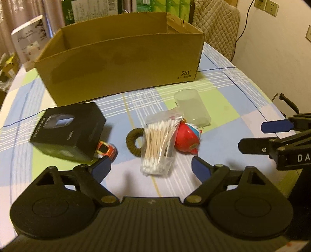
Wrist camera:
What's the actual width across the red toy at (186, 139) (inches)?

1.4 in

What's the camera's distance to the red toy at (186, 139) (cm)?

19.6 cm

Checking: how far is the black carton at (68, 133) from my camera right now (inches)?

6.7 in

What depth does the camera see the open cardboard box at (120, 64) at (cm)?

24.3 cm

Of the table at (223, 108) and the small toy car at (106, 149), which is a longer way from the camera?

the table

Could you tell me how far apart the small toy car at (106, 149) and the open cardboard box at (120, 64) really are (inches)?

6.0 in

